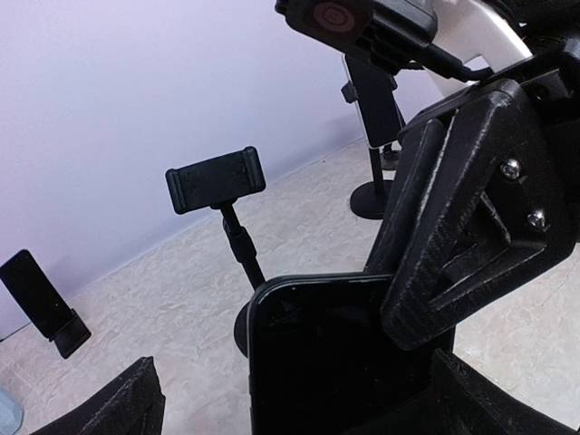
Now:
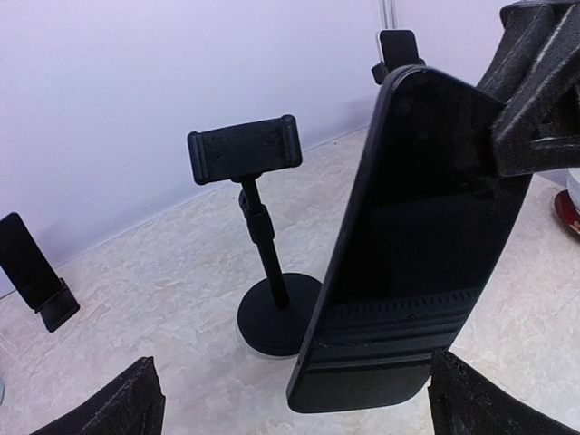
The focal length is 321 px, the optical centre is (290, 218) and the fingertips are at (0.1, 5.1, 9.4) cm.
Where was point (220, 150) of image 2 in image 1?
[195, 183]
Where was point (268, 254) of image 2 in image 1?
[254, 271]
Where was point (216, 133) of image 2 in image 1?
[190, 168]
